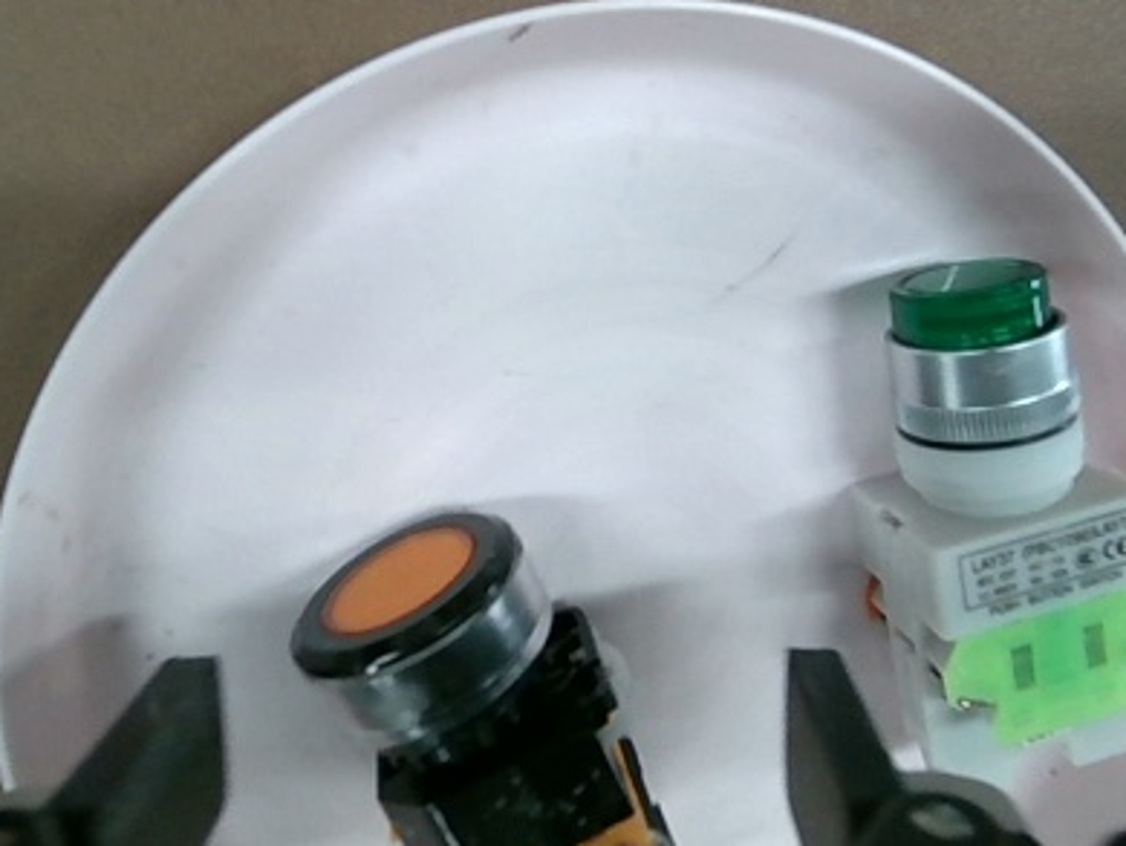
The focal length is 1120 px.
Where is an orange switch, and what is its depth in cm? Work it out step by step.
Location: (469, 685)
Endpoints: (387, 814), (616, 698)
Apparent size = √((616 - 387)² + (814 - 698)²) = 257 px
True size ≈ 3.5 cm
Depth = focal length · true size / apparent size = 1120 · 3.5 / 257 = 15.3 cm
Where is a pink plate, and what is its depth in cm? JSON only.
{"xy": [515, 229], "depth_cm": 16.8}
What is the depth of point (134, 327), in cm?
15.4
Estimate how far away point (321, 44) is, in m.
0.16
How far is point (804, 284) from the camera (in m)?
0.18
